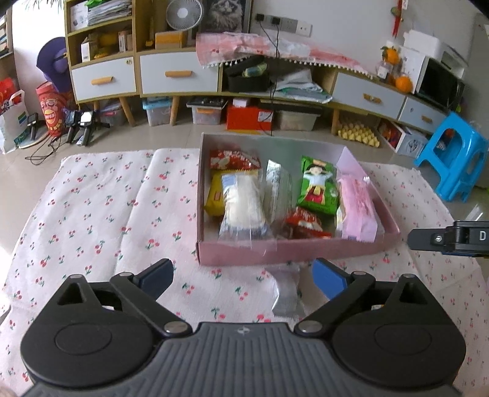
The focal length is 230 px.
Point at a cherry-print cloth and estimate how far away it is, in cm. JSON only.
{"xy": [111, 214], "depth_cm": 26.6}
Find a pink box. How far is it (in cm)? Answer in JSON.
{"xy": [284, 151], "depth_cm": 35.8}
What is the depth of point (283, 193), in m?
0.274
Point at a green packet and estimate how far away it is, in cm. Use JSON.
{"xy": [318, 196], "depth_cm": 26.9}
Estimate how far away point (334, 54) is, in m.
0.859
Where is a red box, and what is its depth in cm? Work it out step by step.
Pixel: (252, 117)
Edges: (226, 117), (272, 119)
Apparent span = √((272 − 226)² + (119 − 117)²) = 46 px
True span ≈ 22.3 cm
Depth = focal length × true span ÷ apparent span = 230 × 22.3 ÷ 46 = 111.5 cm
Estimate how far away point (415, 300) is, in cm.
7.0
